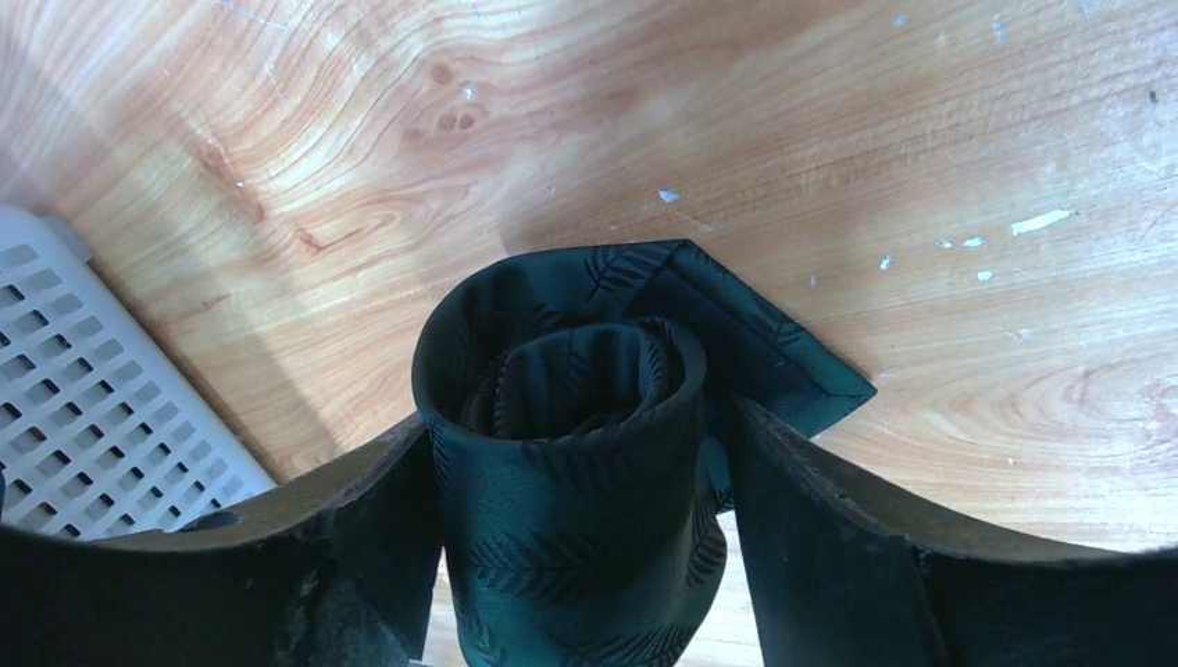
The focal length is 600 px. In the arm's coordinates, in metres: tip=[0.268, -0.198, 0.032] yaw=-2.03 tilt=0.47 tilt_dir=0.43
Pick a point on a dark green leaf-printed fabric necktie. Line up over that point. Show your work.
Dark green leaf-printed fabric necktie: at (595, 348)
Going straight down, the gripper lands at: (594, 409)
Offset right in the image ≈ 0.000 m
Offset up in the image ≈ 0.019 m
Image right, in the arm's axes = (cos(yaw), sin(yaw)) = (cos(-2.03), sin(-2.03)) = (-0.443, -0.896)
Image up, in the arm's axes = (-sin(yaw), cos(yaw)) = (0.896, -0.443)
Move = offset right × image right + offset up × image up = 0.000 × (-0.443, -0.896) + 0.019 × (0.896, -0.443) = (0.017, -0.008) m
New position = tip + move = (0.268, -0.198) + (0.017, -0.008) = (0.285, -0.206) m
Length of the move = √(0.017² + (-0.008)²) = 0.019 m
Lined up already (within 0.02 m)? 0.019 < 0.02, so yes
